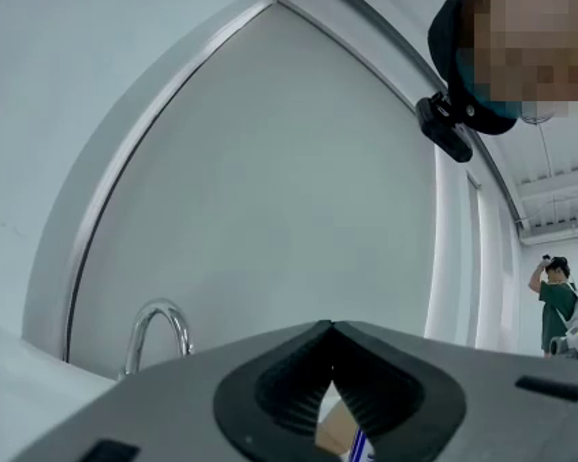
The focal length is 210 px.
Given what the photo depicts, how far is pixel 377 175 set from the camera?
973 mm

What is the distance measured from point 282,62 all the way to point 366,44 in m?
0.725

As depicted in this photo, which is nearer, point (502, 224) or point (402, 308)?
point (402, 308)

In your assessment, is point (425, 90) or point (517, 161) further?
point (517, 161)

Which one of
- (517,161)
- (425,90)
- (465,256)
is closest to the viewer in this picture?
(465,256)

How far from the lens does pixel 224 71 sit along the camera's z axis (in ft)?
2.237

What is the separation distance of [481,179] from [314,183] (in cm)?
212.3

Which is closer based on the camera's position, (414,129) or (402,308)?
(402,308)

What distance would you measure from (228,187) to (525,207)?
11.804 feet

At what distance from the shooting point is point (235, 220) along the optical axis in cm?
65.3

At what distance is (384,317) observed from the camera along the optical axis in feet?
2.868

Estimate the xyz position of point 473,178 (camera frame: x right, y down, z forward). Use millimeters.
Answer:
(1928, -568, 1603)

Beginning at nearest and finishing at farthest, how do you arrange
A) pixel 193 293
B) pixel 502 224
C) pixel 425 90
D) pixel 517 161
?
pixel 193 293
pixel 425 90
pixel 517 161
pixel 502 224

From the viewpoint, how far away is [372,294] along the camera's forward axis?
2.806 feet

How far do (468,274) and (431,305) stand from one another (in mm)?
335

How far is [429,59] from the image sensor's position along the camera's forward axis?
38.03 inches

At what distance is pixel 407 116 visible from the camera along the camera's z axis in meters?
1.232

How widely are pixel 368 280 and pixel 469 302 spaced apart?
840 millimetres

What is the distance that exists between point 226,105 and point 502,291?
2634mm

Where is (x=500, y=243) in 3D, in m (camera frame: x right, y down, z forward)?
(2.232, 0.161, 1.492)

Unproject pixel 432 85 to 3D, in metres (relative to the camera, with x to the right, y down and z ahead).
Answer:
(1.059, -1.153, 1.138)

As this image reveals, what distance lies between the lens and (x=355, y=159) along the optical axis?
3.017 ft

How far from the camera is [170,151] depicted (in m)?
0.586
